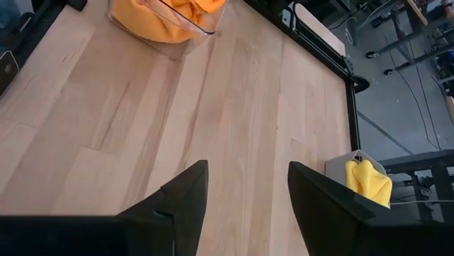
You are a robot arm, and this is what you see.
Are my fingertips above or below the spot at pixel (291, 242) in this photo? The fingertips appear above the spot at pixel (291, 242) in the photo.
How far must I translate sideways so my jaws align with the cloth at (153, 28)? For the cloth at (153, 28): 12.2 centimetres left.
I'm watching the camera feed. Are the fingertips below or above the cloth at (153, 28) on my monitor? The fingertips appear below the cloth at (153, 28) in the photo.
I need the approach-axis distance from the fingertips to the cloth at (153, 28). Roughly 27.7 centimetres.
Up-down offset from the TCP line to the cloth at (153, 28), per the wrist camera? That's 7.7 centimetres up, gripper frame.
